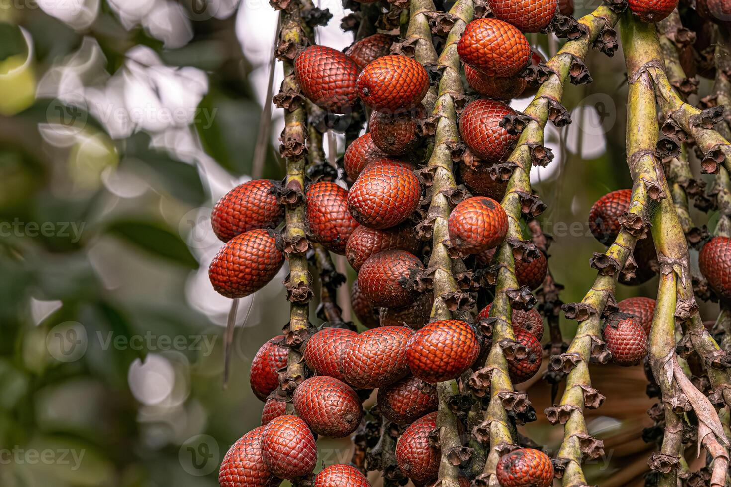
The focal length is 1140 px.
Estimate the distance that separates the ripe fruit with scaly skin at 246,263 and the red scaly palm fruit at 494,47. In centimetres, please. 21.1
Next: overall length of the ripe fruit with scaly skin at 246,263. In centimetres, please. 5.5
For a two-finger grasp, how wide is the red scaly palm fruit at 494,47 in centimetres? 3.4
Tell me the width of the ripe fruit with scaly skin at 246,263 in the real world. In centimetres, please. 3.8
